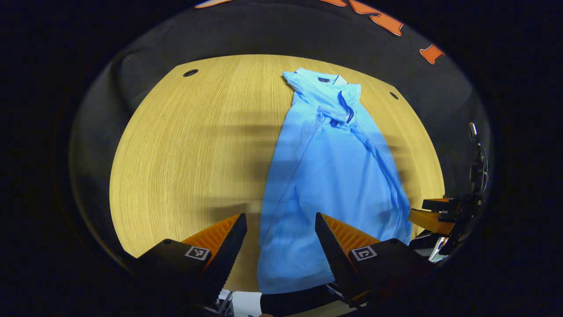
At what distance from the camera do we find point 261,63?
0.357 meters

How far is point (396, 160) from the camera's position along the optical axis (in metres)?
0.270

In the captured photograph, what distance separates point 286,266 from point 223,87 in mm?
441

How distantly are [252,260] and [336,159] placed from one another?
24.2 centimetres

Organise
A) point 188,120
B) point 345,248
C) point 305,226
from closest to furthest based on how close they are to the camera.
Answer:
point 345,248, point 305,226, point 188,120

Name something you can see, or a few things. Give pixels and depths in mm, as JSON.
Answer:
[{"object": "light blue polo shirt", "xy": [330, 167], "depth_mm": 233}, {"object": "wooden table", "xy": [189, 149], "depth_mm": 220}]

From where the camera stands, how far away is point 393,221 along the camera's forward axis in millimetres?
201

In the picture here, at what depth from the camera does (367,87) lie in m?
0.397

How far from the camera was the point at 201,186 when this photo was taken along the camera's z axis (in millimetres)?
199

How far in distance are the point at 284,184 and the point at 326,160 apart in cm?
8.9

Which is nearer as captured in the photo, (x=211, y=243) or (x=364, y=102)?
(x=211, y=243)

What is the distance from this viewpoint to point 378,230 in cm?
19.3

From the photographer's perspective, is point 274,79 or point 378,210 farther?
point 274,79

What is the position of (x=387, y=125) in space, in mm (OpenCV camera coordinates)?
(313, -121, 315)

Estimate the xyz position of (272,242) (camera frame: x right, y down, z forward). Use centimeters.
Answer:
(-1.3, 13.2, 17.2)

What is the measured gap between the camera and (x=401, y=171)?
0.263 meters

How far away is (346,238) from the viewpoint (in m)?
0.089

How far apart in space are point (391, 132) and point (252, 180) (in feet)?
1.302
